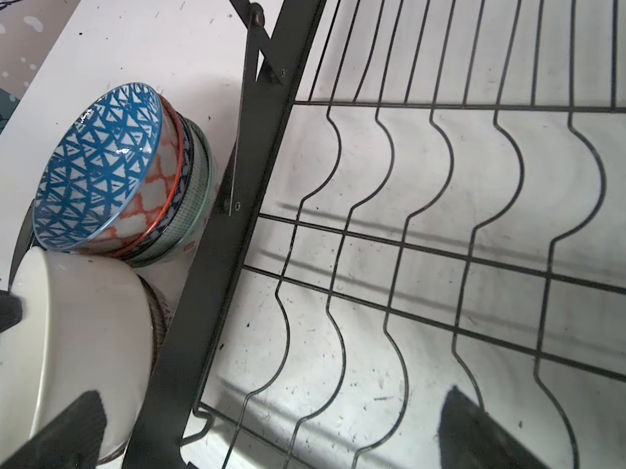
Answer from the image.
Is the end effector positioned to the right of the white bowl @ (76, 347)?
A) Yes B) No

A

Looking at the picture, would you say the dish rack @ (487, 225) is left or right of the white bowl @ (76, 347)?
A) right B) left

A

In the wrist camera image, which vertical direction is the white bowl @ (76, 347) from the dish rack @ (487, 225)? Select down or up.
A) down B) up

A

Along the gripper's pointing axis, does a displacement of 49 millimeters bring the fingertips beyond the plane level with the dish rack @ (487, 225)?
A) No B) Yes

A

